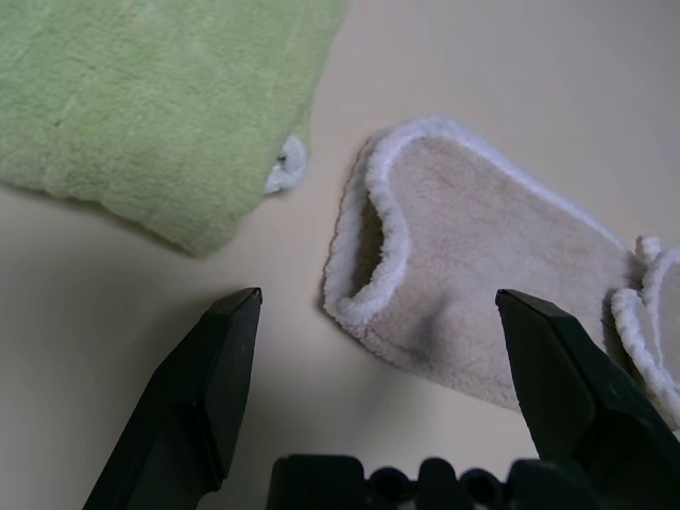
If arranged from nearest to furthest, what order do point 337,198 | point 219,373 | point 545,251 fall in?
point 219,373 → point 337,198 → point 545,251

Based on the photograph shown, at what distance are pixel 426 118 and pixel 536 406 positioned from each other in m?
0.131

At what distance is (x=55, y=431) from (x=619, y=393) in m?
0.121

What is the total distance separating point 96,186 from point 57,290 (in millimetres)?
30

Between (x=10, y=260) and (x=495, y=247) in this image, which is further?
(x=495, y=247)

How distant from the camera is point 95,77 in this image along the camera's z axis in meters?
0.098

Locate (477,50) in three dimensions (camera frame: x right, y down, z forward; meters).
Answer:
(0.087, -0.131, 0.262)

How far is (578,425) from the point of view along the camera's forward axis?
7.6 cm

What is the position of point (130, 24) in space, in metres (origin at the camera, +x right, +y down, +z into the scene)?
(-0.052, -0.057, 0.102)

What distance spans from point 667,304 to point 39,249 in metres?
0.280

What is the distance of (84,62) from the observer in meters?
0.097

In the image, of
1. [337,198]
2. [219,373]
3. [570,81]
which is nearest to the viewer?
[219,373]

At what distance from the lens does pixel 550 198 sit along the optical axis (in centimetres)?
23.3

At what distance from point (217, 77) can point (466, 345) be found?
0.135 meters

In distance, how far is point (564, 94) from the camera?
30.8 cm

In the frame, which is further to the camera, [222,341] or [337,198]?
[337,198]

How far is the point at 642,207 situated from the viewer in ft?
1.015

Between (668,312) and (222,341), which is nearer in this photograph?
(222,341)

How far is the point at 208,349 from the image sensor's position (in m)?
0.083

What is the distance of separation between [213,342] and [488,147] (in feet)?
0.567

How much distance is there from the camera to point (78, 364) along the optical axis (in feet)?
0.345

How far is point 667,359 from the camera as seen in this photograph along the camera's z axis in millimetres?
210

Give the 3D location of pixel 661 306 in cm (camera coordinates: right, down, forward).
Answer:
(17.0, 2.6, 21.9)
